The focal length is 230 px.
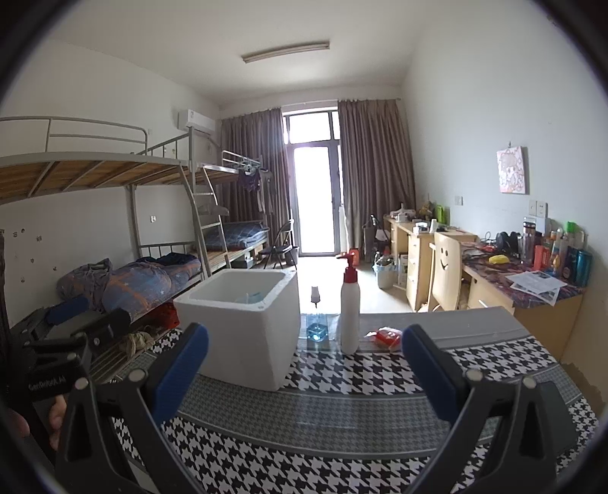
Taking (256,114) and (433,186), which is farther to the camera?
(256,114)

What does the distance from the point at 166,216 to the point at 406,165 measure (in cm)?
360.4

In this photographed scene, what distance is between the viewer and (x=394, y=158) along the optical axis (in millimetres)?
3272

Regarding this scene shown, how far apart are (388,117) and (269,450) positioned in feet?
13.408

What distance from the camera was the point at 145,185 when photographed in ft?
7.262

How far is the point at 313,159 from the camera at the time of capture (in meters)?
3.679

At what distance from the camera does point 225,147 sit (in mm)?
3696

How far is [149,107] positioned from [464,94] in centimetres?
347.2

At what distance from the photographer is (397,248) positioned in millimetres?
2521

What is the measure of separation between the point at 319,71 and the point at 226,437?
12.850 feet

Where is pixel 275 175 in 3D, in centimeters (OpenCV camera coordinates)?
(-47.8, -137.3, 364.1)

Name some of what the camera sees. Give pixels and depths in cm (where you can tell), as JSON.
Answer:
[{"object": "white pump bottle", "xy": [350, 312], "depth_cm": 39.6}, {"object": "small red packet", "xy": [385, 336], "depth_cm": 42.8}, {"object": "cluttered side desk", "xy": [497, 271], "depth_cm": 73.0}, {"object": "small blue glass bottle", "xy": [315, 326]}]

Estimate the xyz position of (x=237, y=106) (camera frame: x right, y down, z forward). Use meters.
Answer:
(-1.227, -2.779, 3.475)

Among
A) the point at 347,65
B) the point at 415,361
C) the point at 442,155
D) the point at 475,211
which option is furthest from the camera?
the point at 347,65

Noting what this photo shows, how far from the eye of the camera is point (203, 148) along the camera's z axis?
3.330 m

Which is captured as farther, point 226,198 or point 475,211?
point 226,198

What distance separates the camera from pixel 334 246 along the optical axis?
3971 mm

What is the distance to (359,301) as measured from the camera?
39.8cm
